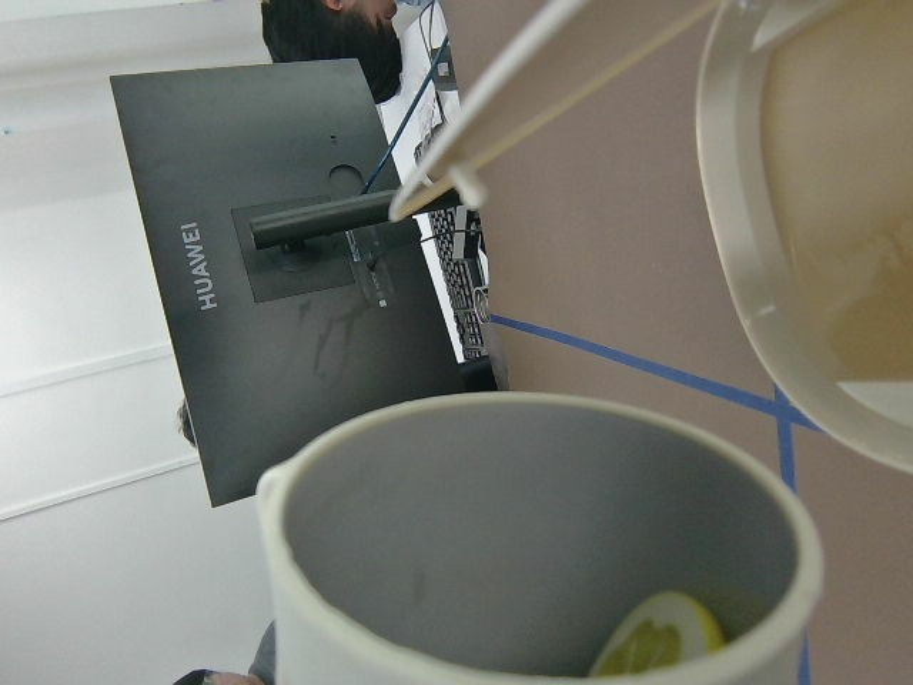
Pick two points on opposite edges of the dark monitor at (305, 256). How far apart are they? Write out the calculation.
True size: about 31.7 cm
Edge pixels: (159, 292), (417, 229)
Apparent size = sqrt((417 - 159)^2 + (292 - 229)^2) = 266 px
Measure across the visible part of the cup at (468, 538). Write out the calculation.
True size: about 9.6 cm
Edge pixels: (264, 538), (818, 538)
Apparent size = 818 - 264 = 554 px
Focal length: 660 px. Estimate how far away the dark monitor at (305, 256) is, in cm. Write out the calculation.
Depth = focal length * true size / apparent size = 660 * 31.7 / 266 = 78.7 cm
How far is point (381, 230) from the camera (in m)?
0.84
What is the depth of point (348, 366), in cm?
78.7
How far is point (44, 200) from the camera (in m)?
2.26
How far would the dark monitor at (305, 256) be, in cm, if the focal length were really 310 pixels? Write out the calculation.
Depth = focal length * true size / apparent size = 310 * 31.7 / 266 = 36.9 cm
